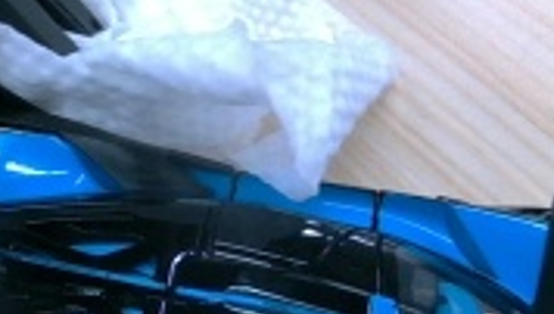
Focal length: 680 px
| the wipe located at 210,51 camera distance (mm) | 116 |
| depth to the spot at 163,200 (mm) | 106 |
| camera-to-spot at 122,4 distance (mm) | 145 |
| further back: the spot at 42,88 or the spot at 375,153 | spot at 375,153 |
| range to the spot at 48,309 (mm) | 93 |
